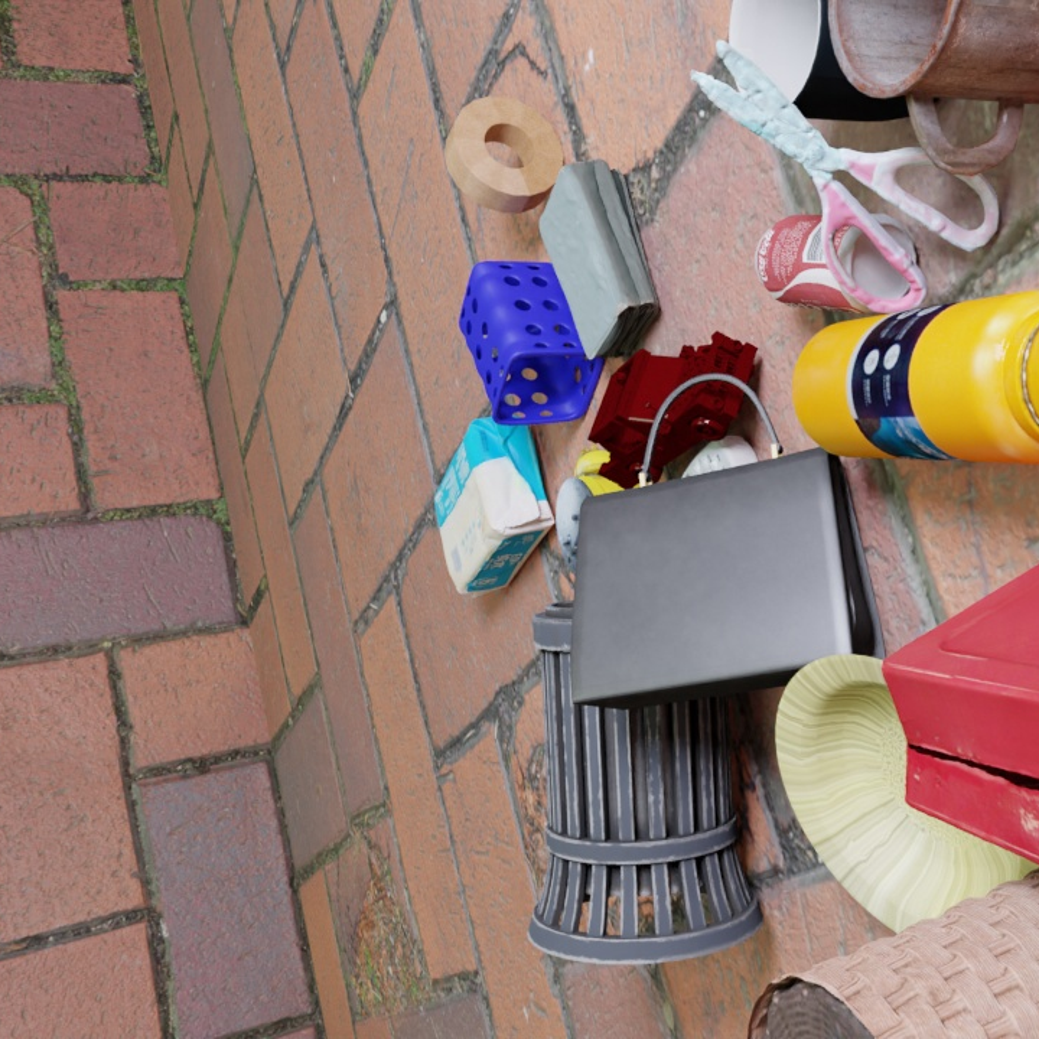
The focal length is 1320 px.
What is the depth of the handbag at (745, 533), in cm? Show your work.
Opposite edges: (720, 374), (722, 696)
Physical span across the view ≈ 19.8 cm
Span in the image = √((722 − 720)² + (696 − 374)²) = 322 px
Distance from the camera = focal length × physical span / span in the image = 1320 × 19.8 / 322 = 81.2 cm
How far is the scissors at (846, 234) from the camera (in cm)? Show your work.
Opposite edges: (691, 73), (994, 234)
Physical span across the view ≈ 16.9 cm
Span in the image = √((994 − 691)² + (234 − 73)²) = 343 px
Distance from the camera = focal length × physical span / span in the image = 1320 × 16.9 / 343 = 65.0 cm
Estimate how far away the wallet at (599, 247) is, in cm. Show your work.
Opposite edges: (570, 164), (625, 356)
Physical span across the view ≈ 15.3 cm
Span in the image = √((625 − 570)² + (356 − 164)²) = 200 px
Distance from the camera = focal length × physical span / span in the image = 1320 × 15.3 / 200 = 101.0 cm
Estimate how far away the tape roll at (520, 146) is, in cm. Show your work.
Opposite edges: (444, 157), (564, 157)
Physical span across the view ≈ 10.0 cm
Span in the image = 564 − 444 = 120 px
Distance from the camera = focal length × physical span / span in the image = 1320 × 10.0 / 120 = 110.0 cm
